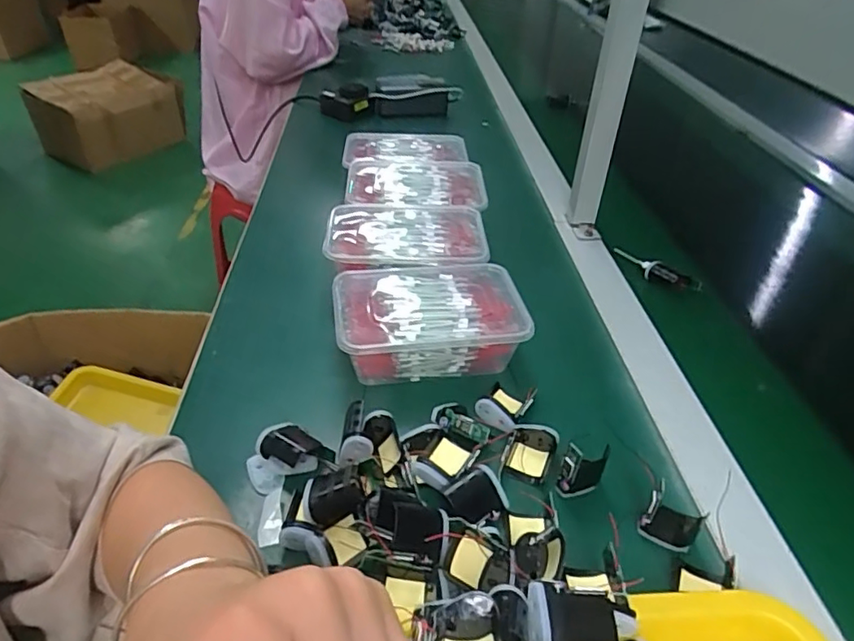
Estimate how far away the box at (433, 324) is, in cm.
52.9
